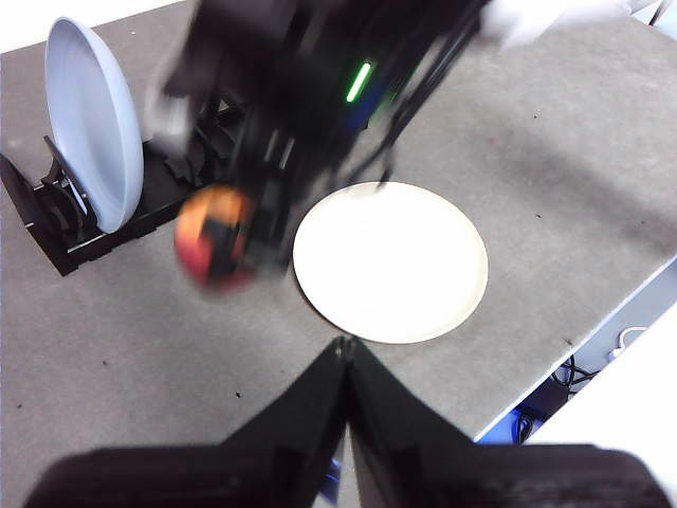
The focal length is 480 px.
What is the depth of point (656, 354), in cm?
48.2
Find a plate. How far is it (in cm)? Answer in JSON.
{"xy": [391, 264], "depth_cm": 51.5}
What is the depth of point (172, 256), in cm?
50.6
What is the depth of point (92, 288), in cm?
47.9
